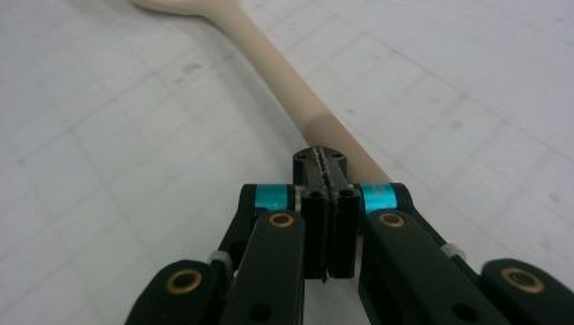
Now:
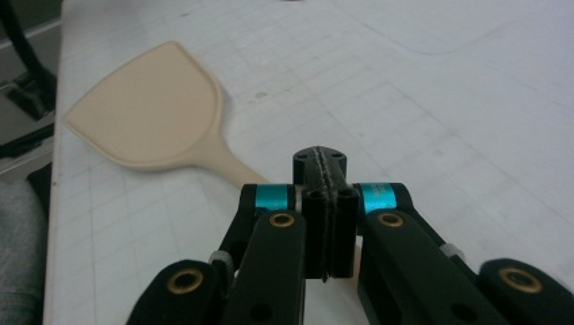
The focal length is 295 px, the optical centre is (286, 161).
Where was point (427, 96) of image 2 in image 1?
[419, 48]
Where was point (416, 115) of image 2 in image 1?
[413, 76]
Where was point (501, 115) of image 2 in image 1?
[512, 65]
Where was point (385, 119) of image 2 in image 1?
[376, 86]
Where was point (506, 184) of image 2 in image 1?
[544, 155]
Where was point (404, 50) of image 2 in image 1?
out of view
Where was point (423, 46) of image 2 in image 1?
out of view
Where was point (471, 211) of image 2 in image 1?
[516, 199]
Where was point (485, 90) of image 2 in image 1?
[484, 33]
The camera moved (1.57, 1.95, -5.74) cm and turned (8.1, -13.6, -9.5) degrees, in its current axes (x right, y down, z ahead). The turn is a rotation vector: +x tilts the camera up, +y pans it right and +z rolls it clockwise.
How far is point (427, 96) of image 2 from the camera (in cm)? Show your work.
Match in image 1: (419, 48)
Lens distortion: small
Corrected for the turn = (419, 48) rotated by (-8.1, 13.6, 9.5) degrees = (523, 112)
Shift in x = 523 − 427 = 96 px
Pixels from centre = 523 − 286 = 237 px
Depth = (focal length × move right − pixels from centre × move ahead) / shift = (295 × 1.57 − 237 × (-5.74)) / 96 = (463.15 − (-1360.38)) / 96 = 1823.53 / 96 = 19.0 cm
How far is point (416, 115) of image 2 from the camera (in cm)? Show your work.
Match in image 1: (413, 76)
Lens distortion: small
Corrected for the turn = (413, 76) rotated by (-8.1, 13.6, 9.5) degrees = (513, 141)
Shift in x = 513 − 416 = 97 px
Pixels from centre = 513 − 286 = 227 px
Depth = (focal length × move right − pixels from centre × move ahead) / shift = (295 × 1.57 − 227 × (-5.74)) / 97 = (463.15 − (-1302.98)) / 97 = 1766.13 / 97 = 18.2 cm
